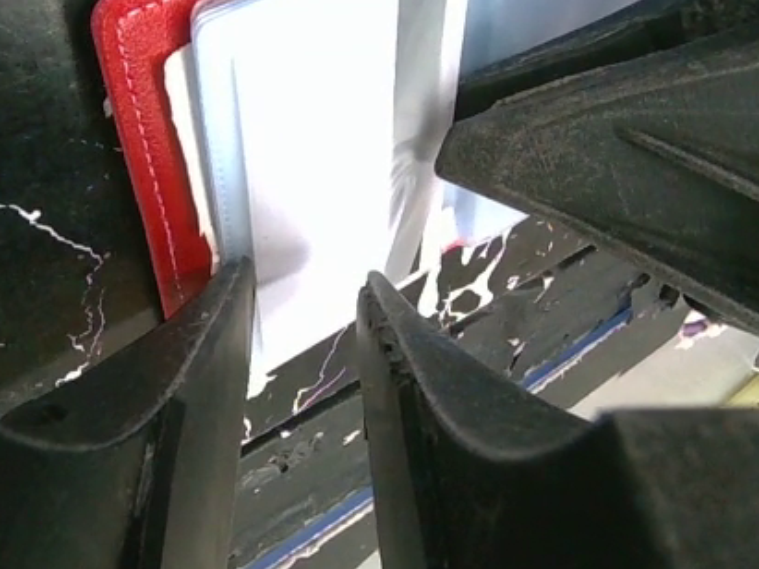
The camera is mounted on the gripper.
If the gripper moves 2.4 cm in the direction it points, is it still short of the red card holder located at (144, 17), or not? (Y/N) N
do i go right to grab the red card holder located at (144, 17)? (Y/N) N
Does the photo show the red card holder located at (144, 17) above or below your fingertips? above
